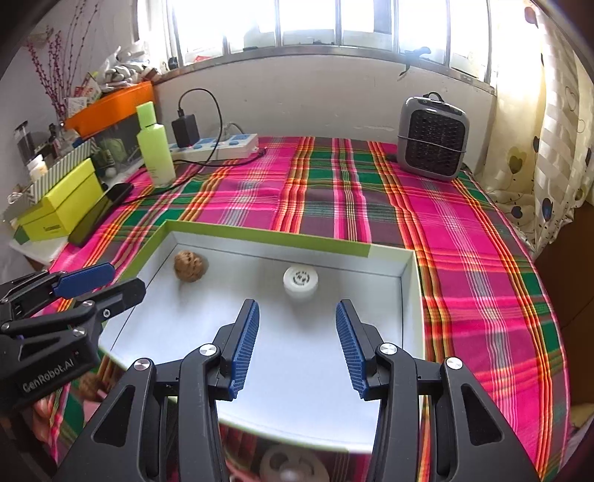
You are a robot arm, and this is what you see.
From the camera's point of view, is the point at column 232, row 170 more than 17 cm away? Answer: Yes
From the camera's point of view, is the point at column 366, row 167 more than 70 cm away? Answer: No
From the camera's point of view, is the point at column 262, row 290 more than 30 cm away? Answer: No
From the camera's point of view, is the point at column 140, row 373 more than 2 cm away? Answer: Yes
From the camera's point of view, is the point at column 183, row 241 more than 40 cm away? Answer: No
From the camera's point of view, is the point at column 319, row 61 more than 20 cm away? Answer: Yes
